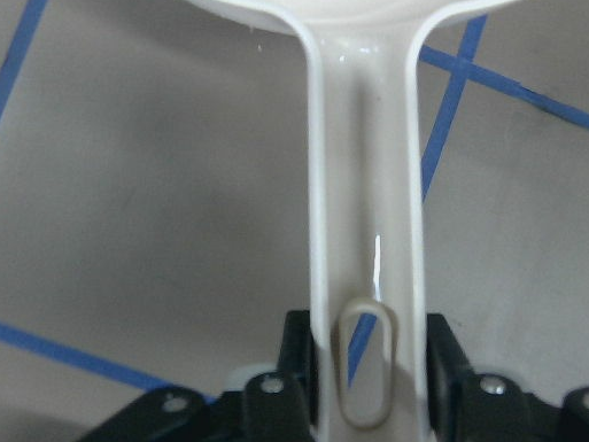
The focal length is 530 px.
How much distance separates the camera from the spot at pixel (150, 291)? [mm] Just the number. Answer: 308
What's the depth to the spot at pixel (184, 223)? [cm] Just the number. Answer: 31.2
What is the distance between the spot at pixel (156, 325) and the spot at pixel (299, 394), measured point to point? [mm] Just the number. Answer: 219
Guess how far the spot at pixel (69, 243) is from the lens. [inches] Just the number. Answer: 12.2
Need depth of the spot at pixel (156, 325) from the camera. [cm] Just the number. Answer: 30.7
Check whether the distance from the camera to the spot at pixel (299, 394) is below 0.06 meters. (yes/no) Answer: No
